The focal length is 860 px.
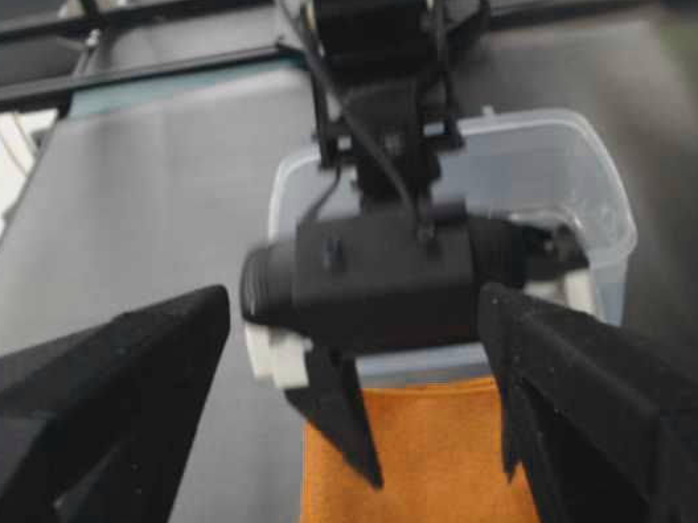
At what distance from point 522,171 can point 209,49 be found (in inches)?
12.71

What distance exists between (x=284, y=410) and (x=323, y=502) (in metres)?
0.060

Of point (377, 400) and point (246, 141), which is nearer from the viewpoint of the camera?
point (377, 400)

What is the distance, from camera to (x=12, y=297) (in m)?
0.522

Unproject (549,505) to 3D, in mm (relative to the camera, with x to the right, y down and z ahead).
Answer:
(28, 34, 120)

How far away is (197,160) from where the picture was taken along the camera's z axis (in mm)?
602

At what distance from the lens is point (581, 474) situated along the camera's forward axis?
4.80 inches

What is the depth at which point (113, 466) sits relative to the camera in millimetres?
122

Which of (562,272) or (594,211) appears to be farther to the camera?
(594,211)

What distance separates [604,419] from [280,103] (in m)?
0.568

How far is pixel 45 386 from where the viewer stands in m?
0.095

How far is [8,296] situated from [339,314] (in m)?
0.325

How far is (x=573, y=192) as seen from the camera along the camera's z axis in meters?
0.507

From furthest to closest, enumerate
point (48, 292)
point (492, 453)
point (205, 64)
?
point (205, 64) > point (48, 292) > point (492, 453)

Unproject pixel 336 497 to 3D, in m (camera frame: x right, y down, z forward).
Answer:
(-0.006, 0.108, 0.393)

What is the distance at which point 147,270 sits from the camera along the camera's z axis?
52.6 centimetres

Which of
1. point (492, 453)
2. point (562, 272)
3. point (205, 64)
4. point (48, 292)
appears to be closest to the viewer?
point (562, 272)

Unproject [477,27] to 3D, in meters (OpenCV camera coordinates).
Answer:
(0.100, -0.181, 0.669)

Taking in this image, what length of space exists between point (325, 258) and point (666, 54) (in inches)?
17.32

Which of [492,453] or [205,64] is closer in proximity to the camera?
[492,453]

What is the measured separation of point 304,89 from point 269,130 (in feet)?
0.180

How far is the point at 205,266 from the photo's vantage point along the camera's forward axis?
20.66 inches

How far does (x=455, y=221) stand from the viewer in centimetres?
27.4
